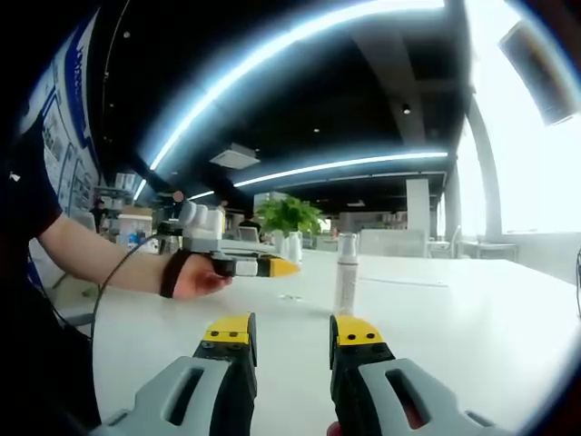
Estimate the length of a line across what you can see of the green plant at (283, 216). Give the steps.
True size: about 29.8 cm
Opposite edges: (263, 218), (320, 213)
Size in the image = sqrt((320 - 263)^2 + (218 - 213)^2) = 57 px
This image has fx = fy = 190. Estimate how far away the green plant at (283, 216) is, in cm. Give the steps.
Distance from the camera = focal length * true size / size in the image = 190 * 29.8 / 57 = 99.3 cm
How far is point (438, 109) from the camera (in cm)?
201.7
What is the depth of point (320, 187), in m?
5.58
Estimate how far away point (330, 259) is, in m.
0.92
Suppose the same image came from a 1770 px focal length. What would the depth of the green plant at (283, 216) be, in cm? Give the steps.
Distance from the camera = focal length * true size / size in the image = 1770 * 29.8 / 57 = 925.4 cm
